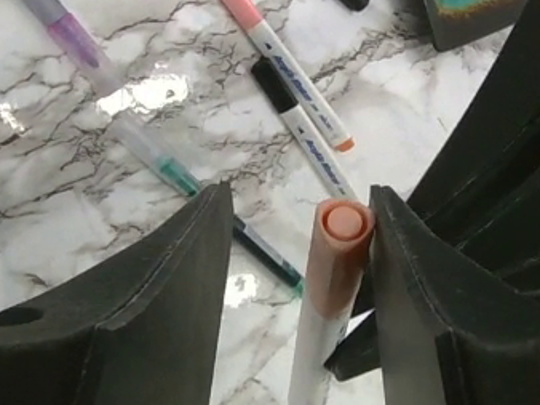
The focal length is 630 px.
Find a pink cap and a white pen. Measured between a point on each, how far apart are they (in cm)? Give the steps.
Pink cap: at (339, 240), depth ≈ 12.2 cm
White pen: at (315, 364), depth ≈ 17.6 cm
Offset across the image ≈ 4.5 cm
Depth offset = 17.6 − 12.2 = 5.4 cm
Total distance = √(offset across the image² + depth offset²) = √(4.5² + 5.4²) = 7.0 cm
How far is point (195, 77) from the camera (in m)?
0.32
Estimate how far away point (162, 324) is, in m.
0.09
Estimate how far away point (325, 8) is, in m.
0.39
